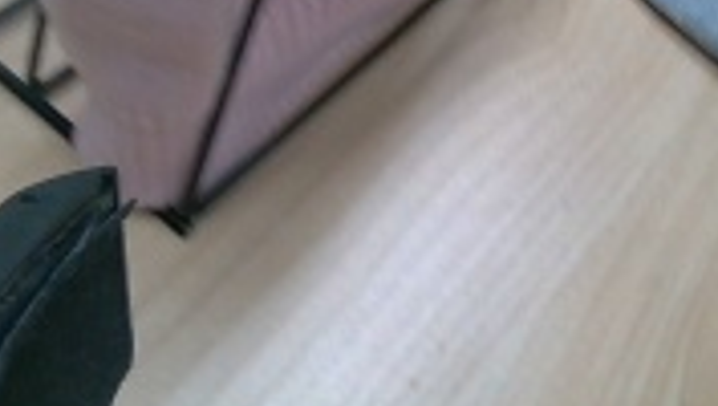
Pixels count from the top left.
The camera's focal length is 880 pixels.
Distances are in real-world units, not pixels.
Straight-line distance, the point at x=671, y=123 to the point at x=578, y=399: ten centimetres.
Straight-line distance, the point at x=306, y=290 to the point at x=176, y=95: six centimetres.
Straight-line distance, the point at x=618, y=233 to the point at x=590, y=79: six centimetres.
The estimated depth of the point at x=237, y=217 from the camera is twenty-four centimetres.
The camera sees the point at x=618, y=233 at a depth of twenty-five centimetres.
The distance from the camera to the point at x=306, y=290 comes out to twenty-three centimetres.
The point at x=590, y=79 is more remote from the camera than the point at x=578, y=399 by five centimetres.
